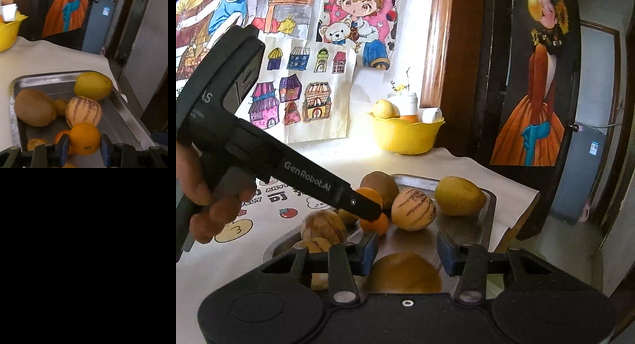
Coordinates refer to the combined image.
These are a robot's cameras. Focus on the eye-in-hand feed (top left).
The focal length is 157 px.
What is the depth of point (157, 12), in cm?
109.8
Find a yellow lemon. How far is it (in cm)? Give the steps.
Position in the image: (93, 85)
Edges: (76, 80), (111, 90)
Size in the image = sqrt((111 - 76)**2 + (90 - 80)**2) = 36 px
True size ~ 6.5 cm
Distance = focal length * true size / size in the image = 157 * 6.5 / 36 = 28.3 cm
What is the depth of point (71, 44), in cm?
124.0
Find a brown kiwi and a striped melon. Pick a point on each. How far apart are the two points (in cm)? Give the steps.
Brown kiwi: pixel (34, 110), depth ~ 20.3 cm
Striped melon: pixel (84, 111), depth ~ 20.9 cm
Difference in the image plane ~ 6.6 cm
Depth difference = 20.9 - 20.3 = 0.6 cm
Distance = sqrt(difference in the image plane**2 + depth difference**2) = sqrt(6.6**2 + 0.6**2) = 6.6 cm
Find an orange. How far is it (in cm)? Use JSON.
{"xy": [85, 137], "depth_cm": 14.3}
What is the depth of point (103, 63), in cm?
47.5
